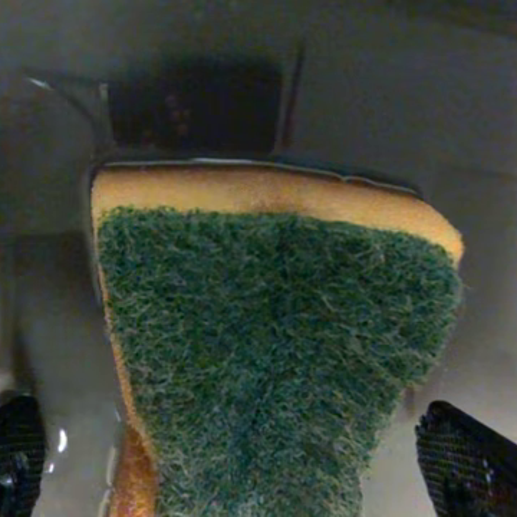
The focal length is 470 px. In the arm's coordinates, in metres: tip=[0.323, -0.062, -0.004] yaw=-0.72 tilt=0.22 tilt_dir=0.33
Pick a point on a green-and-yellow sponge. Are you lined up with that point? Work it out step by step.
Green-and-yellow sponge: pixel (272, 361)
Spot straight below the gripper: (226, 423)
Gap right in the image ≈ 0.007 m
Gap up in the image ≈ 0.019 m
Image right, in the arm's axes = (cos(yaw), sin(yaw)) = (cos(-0.72), sin(-0.72)) = (0.752, -0.659)
Image up, in the arm's axes = (-sin(yaw), cos(yaw)) = (0.659, 0.752)
Move = gap right × image right + gap up × image up = 0.007 × (0.752, -0.659) + 0.019 × (0.659, 0.752) = (0.018, 0.010) m
New position = tip + move = (0.323, -0.062) + (0.018, 0.010) = (0.341, -0.052) m
Length of the move = √(0.018² + 0.010²) = 0.021 m
Lined up (within 0.02 m)? 0.021 ≥ 0.02, so no
